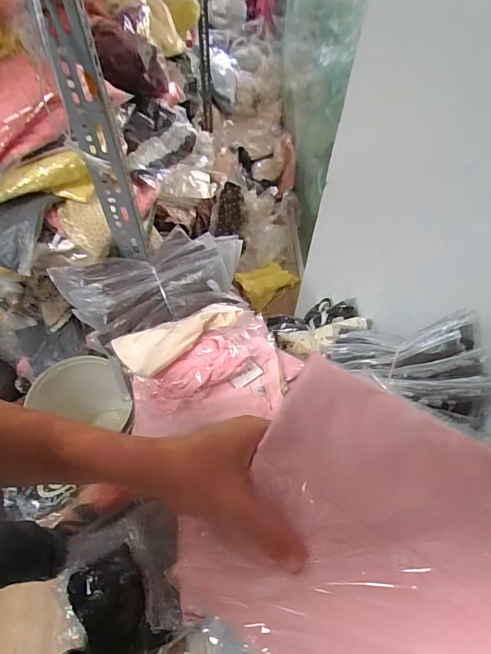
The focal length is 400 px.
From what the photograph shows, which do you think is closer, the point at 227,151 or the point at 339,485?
the point at 339,485

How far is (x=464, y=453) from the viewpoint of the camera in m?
0.261

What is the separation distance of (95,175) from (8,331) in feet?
2.688

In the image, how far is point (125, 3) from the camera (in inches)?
41.57

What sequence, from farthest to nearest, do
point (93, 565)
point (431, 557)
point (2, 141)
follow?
point (93, 565) → point (2, 141) → point (431, 557)

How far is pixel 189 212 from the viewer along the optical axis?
1.708 m

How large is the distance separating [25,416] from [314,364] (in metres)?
0.256

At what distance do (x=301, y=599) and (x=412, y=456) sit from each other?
120 mm

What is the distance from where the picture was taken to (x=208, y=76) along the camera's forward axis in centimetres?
188.0

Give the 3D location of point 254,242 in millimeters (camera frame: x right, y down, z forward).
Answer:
(27, -329, 1771)

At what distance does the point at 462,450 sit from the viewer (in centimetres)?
26.1

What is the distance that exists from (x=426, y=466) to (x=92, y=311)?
67.5 centimetres

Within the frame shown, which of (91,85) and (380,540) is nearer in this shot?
(380,540)

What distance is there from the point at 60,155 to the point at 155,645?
3.640ft

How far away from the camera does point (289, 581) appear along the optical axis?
0.807ft

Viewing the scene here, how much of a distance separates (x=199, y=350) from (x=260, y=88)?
2.064m

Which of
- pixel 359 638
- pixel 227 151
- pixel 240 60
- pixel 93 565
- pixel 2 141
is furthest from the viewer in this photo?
pixel 240 60

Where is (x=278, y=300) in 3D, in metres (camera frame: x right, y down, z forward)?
(0.129, -0.085, 1.718)

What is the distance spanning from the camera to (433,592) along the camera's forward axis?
0.231 m

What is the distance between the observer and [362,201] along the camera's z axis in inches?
33.66

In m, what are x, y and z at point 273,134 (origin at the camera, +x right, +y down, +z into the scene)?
(0.122, -0.929, 2.231)

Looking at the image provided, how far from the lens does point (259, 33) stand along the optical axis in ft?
8.165

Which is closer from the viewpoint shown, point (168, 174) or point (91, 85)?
point (91, 85)
